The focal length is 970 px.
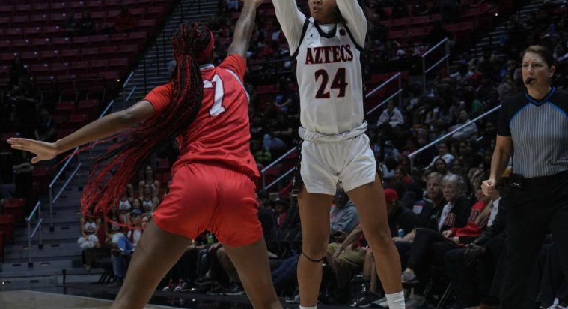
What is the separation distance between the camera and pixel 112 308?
3737 millimetres

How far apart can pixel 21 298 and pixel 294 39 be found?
8964 millimetres

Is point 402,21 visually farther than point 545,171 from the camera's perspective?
Yes

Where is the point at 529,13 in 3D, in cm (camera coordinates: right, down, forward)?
(451, -258, 1812)

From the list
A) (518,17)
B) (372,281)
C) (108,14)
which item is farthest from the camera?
(108,14)

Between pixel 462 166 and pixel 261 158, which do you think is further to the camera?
pixel 261 158

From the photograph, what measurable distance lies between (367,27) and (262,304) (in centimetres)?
195

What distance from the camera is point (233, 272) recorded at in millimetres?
11832

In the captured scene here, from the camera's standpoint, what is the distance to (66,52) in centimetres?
2197

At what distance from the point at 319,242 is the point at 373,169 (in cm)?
51

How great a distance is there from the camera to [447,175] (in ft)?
30.6

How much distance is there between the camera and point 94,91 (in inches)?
813

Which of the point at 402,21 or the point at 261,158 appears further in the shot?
the point at 402,21

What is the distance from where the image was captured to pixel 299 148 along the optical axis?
5.37 m

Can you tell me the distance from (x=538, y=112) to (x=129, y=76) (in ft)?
53.3

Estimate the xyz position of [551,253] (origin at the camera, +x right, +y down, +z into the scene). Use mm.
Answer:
(2057, 759, 7566)

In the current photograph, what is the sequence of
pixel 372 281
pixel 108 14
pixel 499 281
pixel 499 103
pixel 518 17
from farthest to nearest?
pixel 108 14, pixel 518 17, pixel 499 103, pixel 372 281, pixel 499 281

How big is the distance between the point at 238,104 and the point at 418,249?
5.17 meters

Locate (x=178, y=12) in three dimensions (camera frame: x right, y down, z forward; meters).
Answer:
(-2.55, -3.43, 23.54)

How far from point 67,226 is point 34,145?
14822 mm

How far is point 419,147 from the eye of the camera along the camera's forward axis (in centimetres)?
1406

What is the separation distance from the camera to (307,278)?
17.6 ft

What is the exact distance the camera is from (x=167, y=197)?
3.86m
